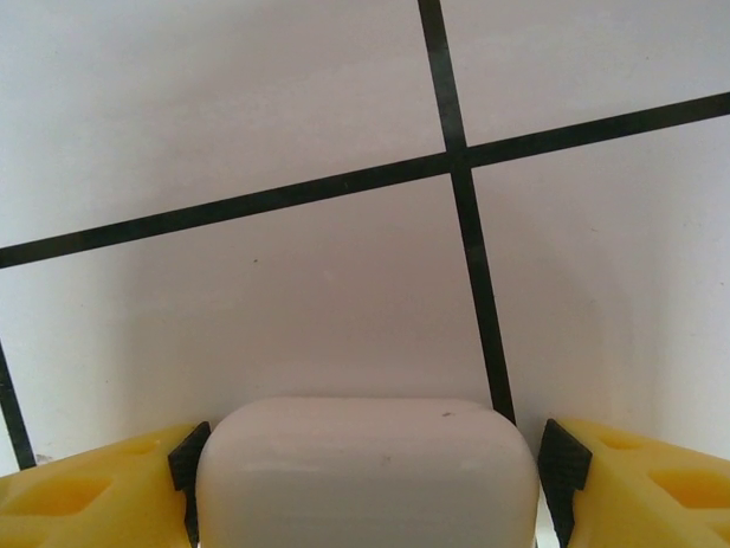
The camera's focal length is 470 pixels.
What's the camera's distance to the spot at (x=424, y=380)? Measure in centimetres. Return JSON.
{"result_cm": 9.3}
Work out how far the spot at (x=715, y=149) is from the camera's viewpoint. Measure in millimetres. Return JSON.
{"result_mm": 85}
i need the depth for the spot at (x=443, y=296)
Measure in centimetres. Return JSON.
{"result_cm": 9.1}
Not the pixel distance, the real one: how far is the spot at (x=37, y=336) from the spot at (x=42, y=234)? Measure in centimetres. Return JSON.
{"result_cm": 2.1}
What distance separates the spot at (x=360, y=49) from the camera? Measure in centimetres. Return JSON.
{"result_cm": 8.6}
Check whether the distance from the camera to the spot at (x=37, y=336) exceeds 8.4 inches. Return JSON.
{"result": false}
